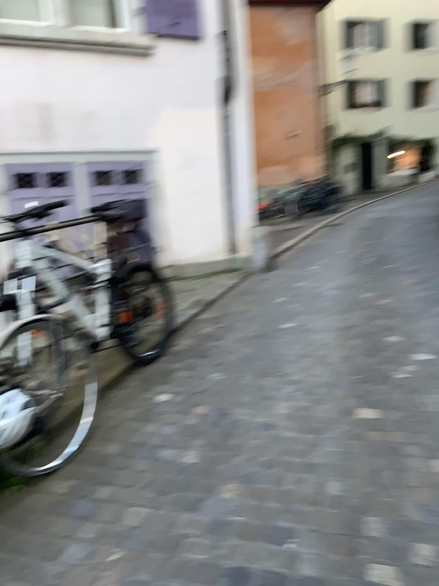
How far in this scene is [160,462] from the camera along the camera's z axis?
7.38 ft

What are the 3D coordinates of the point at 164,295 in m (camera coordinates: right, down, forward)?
(-0.40, 0.07, 3.64)

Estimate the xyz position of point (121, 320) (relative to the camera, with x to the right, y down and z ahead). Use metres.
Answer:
(-0.61, 0.21, 3.04)

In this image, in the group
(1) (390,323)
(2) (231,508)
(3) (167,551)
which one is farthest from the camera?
(1) (390,323)

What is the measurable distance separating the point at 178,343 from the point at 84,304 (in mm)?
1171

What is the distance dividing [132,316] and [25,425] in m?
1.14

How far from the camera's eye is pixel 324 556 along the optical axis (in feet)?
5.35

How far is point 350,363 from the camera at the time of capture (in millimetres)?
3262

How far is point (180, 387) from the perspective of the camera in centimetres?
305

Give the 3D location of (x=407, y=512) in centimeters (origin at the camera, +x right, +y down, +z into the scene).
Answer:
(70, 84, 182)

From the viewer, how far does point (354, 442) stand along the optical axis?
7.61 feet

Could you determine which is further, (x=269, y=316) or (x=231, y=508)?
(x=269, y=316)

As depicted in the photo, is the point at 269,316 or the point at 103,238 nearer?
the point at 103,238

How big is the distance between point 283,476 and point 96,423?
1081 millimetres

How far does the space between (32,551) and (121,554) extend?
1.08ft

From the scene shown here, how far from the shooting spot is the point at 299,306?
4.66 m

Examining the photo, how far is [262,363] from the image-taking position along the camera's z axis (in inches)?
132

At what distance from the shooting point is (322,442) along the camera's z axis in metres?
2.34

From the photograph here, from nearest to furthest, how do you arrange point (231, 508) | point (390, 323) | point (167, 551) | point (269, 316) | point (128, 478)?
1. point (167, 551)
2. point (231, 508)
3. point (128, 478)
4. point (390, 323)
5. point (269, 316)

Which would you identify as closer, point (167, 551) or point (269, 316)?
point (167, 551)

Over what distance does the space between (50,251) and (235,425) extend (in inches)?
53.0

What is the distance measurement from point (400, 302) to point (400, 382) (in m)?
1.75

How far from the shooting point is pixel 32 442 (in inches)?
94.1
